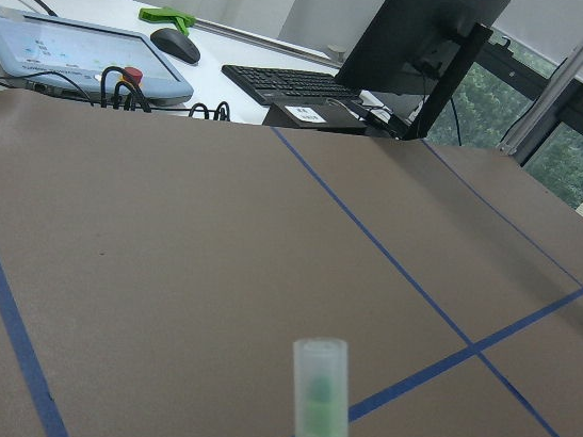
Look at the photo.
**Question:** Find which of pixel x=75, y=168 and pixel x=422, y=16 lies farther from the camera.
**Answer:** pixel x=422, y=16

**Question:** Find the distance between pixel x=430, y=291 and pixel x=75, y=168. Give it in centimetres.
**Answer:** 39.1 centimetres

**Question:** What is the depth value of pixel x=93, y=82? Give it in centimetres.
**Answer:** 72.1 centimetres

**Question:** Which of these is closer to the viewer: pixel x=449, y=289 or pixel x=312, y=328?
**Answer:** pixel x=312, y=328

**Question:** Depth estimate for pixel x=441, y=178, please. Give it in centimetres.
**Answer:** 88.1 centimetres

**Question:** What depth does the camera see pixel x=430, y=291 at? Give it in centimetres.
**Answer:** 56.1 centimetres

